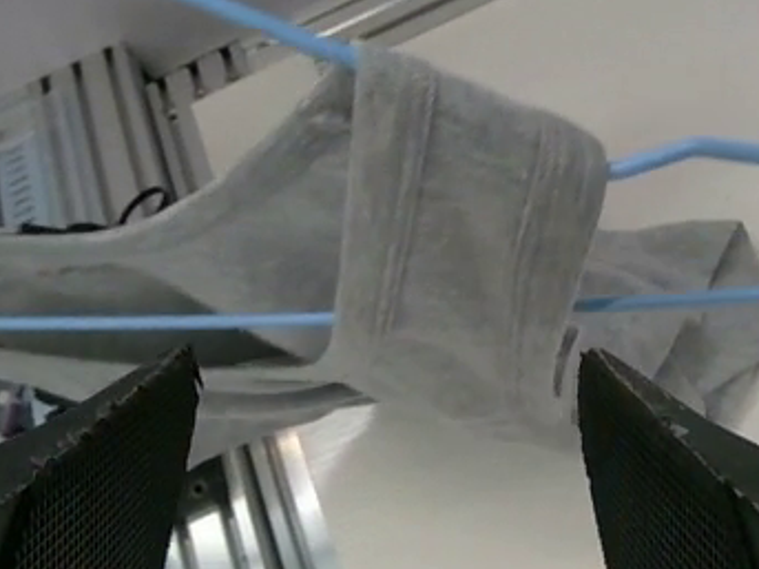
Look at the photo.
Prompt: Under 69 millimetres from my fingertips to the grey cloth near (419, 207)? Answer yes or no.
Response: yes

